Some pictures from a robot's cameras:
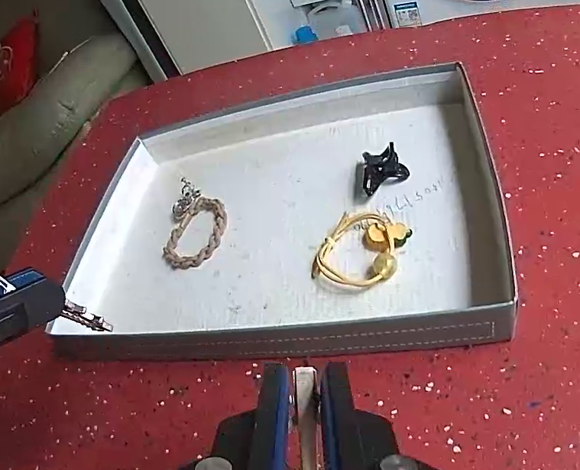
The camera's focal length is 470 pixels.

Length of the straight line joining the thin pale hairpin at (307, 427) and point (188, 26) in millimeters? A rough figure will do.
1130 millimetres

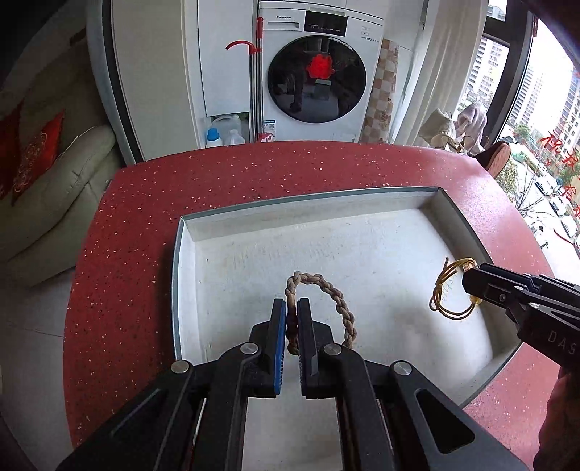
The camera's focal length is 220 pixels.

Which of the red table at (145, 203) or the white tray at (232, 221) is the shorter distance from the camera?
the white tray

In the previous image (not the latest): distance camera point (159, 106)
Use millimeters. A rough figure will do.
535 millimetres

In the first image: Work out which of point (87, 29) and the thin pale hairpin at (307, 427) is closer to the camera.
the thin pale hairpin at (307, 427)

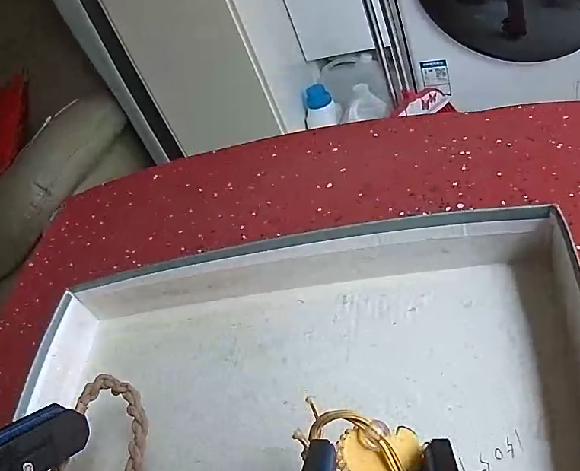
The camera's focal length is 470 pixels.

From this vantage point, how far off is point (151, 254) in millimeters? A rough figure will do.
339 millimetres

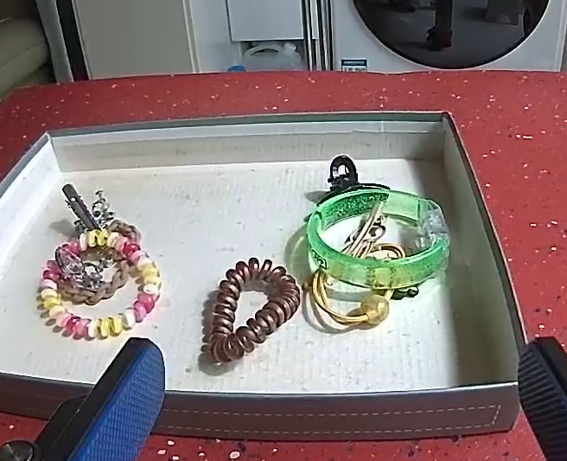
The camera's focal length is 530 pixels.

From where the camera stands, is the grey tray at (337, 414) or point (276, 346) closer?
the grey tray at (337, 414)

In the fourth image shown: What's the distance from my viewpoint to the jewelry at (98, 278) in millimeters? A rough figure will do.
277 millimetres

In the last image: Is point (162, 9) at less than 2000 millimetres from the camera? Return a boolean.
true

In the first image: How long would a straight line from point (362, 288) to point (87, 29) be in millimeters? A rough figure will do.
1347 millimetres

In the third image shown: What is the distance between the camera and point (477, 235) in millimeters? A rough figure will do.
206 millimetres

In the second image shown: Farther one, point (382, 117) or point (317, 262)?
point (382, 117)

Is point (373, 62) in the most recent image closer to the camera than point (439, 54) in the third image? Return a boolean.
false

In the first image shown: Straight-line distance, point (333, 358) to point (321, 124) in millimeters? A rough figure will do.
208 millimetres

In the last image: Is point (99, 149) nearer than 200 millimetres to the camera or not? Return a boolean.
false

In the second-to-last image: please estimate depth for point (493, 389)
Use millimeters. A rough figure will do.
169 millimetres

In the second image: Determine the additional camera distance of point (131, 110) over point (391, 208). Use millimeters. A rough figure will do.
319 millimetres

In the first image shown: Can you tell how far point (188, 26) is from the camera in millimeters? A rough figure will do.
1057 millimetres

